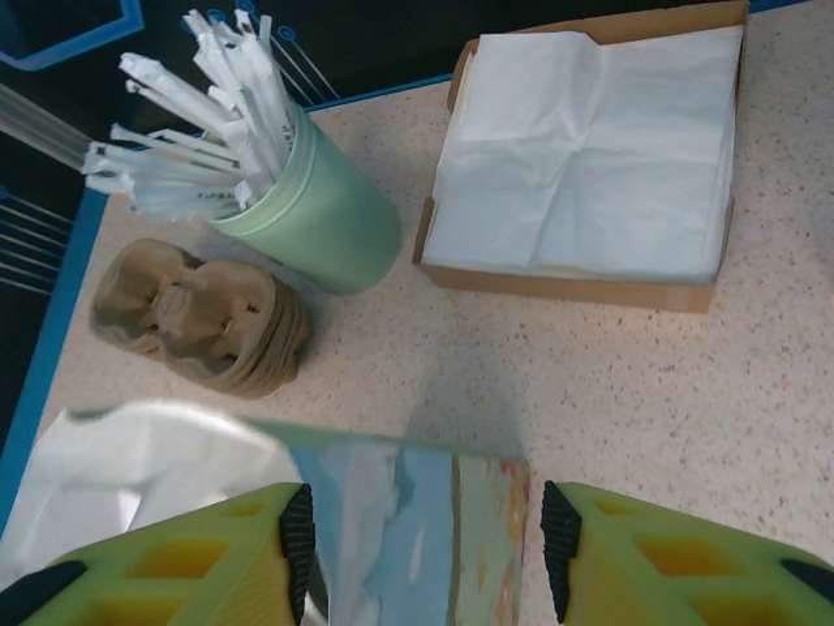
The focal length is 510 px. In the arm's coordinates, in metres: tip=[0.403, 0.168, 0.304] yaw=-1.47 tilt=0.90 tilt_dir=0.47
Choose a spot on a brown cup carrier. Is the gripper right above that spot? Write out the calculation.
Brown cup carrier: pixel (222, 322)
Where the gripper would land: (603, 507)
Error right in the image ≈ -0.304 m
Error up in the image ≈ 0.158 m
Image right, in the arm's axes = (cos(yaw), sin(yaw)) = (cos(-1.47), sin(-1.47)) = (0.101, -0.995)
Image up, in the arm's axes = (-sin(yaw), cos(yaw)) = (0.995, 0.101)
Move = error right × image right + error up × image up = -0.304 × (0.101, -0.995) + 0.158 × (0.995, 0.101) = (0.127, 0.318) m
Goal = tip + move = (0.403, 0.168) + (0.127, 0.318) = (0.530, 0.486) m
Length of the move = √(0.127² + 0.318²) = 0.342 m
Lined up (within 0.02 m)? 0.342 ≥ 0.02, so no
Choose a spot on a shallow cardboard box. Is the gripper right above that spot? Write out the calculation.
Shallow cardboard box: pixel (630, 26)
Where the gripper would land: (603, 507)
Error right in the image ≈ 0.069 m
Error up in the image ≈ 0.340 m
Image right, in the arm's axes = (cos(yaw), sin(yaw)) = (cos(-1.47), sin(-1.47)) = (0.101, -0.995)
Image up, in the arm's axes = (-sin(yaw), cos(yaw)) = (0.995, 0.101)
Move = error right × image right + error up × image up = 0.069 × (0.101, -0.995) + 0.340 × (0.995, 0.101) = (0.345, -0.034) m
Goal = tip + move = (0.403, 0.168) + (0.345, -0.034) = (0.748, 0.134) m
Length of the move = √(0.345² + (-0.034)²) = 0.347 m
Lined up (within 0.02 m)? 0.347 ≥ 0.02, so no
